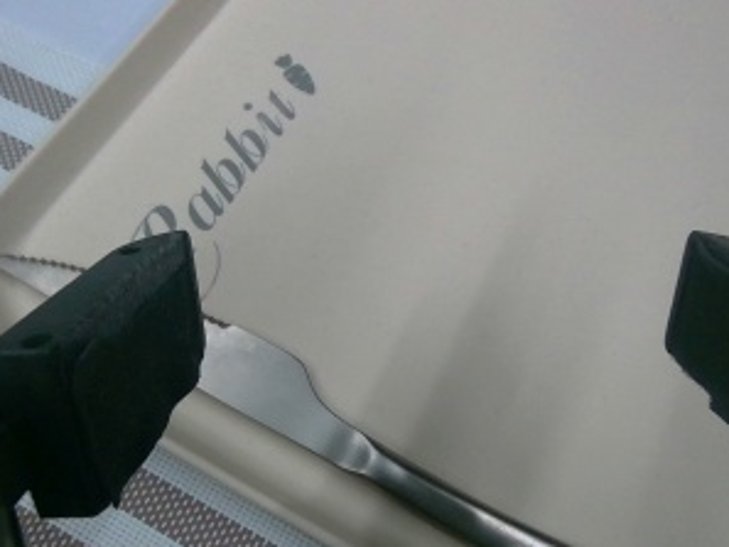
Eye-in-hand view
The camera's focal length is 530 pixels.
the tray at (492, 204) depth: 178 mm
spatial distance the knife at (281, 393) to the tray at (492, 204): 91 mm
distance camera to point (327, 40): 203 mm
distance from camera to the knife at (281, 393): 156 mm
